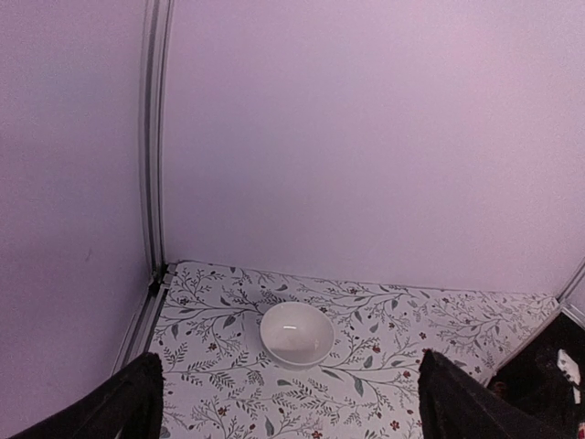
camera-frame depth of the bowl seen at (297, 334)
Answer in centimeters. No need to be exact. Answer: 49 centimeters, roughly.
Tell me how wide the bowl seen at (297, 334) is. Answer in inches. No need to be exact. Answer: About 4 inches across.
